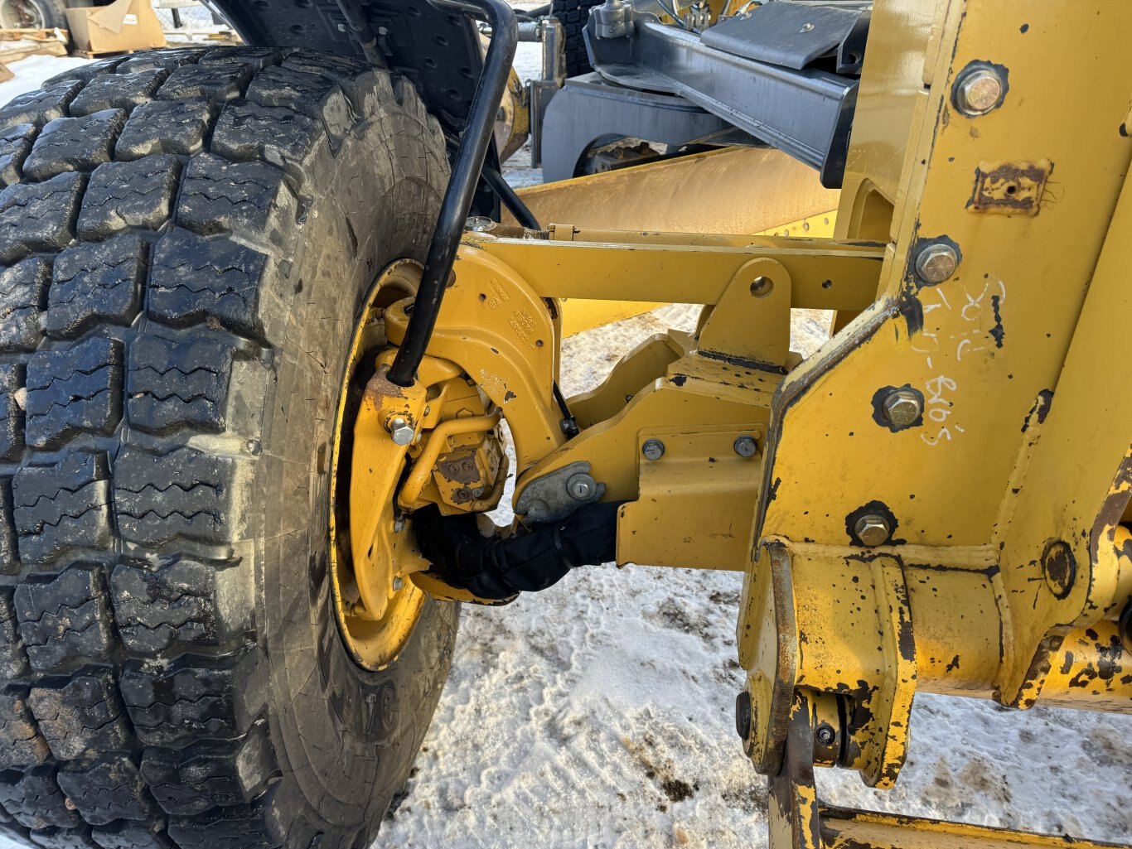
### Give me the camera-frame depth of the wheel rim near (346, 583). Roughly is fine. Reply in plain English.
Relative to the camera, the wheel rim near (346, 583) sits at a depth of 1.64 meters.

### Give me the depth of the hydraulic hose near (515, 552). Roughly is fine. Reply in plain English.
Relative to the camera, the hydraulic hose near (515, 552) sits at a depth of 1.72 meters.

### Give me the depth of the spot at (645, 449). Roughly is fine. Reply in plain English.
Relative to the camera, the spot at (645, 449) sits at a depth of 1.67 meters.

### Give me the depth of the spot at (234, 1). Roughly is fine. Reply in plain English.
Relative to the camera, the spot at (234, 1) sits at a depth of 1.88 meters.

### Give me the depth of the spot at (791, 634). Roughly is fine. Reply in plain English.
Relative to the camera, the spot at (791, 634) sits at a depth of 1.32 meters.

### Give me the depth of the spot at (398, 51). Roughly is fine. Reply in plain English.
Relative to the camera, the spot at (398, 51) sits at a depth of 1.94 meters.

